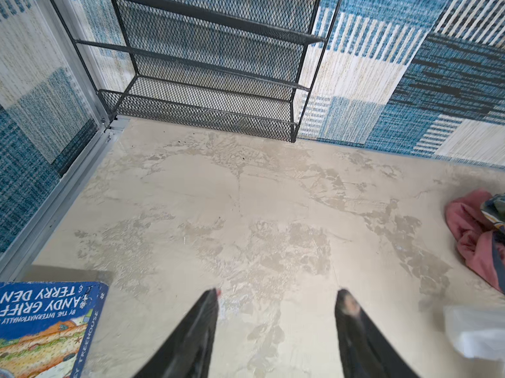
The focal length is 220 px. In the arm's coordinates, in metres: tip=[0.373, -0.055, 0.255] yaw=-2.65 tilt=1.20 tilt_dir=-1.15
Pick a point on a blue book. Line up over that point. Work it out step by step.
Blue book: at (34, 325)
Going straight down, the gripper lands at: (240, 358)
Offset right in the picture ≈ -0.223 m
Offset up in the picture ≈ 0.022 m
Picture right, in the arm's axes = (cos(yaw), sin(yaw)) = (cos(-2.65), sin(-2.65)) = (-0.882, -0.472)
Picture up, in the arm's axes = (-sin(yaw), cos(yaw)) = (0.472, -0.882)
Move = offset right × picture right + offset up × picture up = -0.223 × (-0.882, -0.472) + 0.022 × (0.472, -0.882) = (0.207, 0.086) m
Goal = tip + move = (0.373, -0.055) + (0.207, 0.086) = (0.580, 0.031) m
Length of the move = √(0.207² + 0.086²) = 0.224 m
Lined up already (within 0.02 m)? 0.224 ≥ 0.02, so no
